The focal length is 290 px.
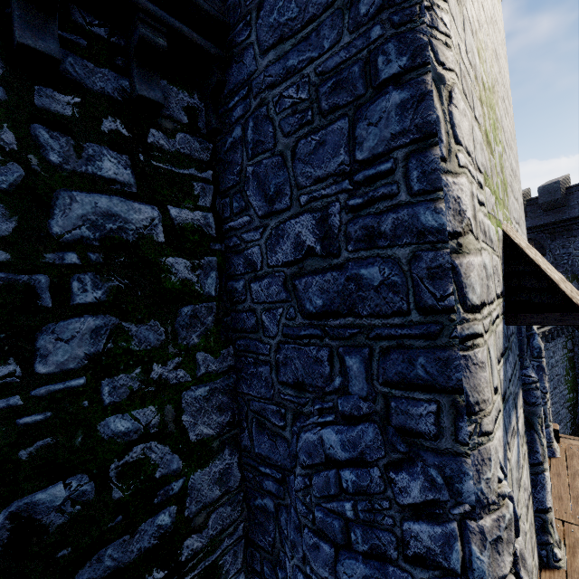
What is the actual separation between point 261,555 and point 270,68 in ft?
20.6

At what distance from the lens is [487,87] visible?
14.3ft

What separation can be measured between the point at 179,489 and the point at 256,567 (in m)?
1.82

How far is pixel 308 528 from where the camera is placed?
3021mm

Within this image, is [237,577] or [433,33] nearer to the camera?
[433,33]

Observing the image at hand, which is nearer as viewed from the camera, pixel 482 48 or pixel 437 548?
pixel 437 548

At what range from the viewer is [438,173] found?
7.84 feet

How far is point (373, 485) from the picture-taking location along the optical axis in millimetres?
2566

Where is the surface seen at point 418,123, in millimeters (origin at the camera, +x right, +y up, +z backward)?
(1085, 1398, -2438)

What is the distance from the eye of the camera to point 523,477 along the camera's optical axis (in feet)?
12.3

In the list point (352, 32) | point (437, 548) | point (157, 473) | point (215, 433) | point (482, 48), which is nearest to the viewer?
point (437, 548)

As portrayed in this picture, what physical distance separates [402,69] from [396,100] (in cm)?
26

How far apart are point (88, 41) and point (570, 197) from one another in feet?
89.4

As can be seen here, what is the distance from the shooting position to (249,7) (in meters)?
3.66

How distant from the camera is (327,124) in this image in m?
2.96

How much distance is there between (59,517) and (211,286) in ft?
8.90

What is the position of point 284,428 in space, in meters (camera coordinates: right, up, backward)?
(-0.06, -1.71, -3.56)

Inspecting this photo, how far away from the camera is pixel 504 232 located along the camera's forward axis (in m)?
4.25

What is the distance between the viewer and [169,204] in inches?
144

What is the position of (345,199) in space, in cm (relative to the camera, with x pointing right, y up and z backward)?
(55, 89, -286)

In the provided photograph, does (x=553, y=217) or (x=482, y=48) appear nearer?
(x=482, y=48)

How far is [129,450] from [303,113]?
4094mm

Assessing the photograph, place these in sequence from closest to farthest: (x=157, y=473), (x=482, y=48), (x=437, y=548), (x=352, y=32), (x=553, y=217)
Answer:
1. (x=437, y=548)
2. (x=352, y=32)
3. (x=157, y=473)
4. (x=482, y=48)
5. (x=553, y=217)
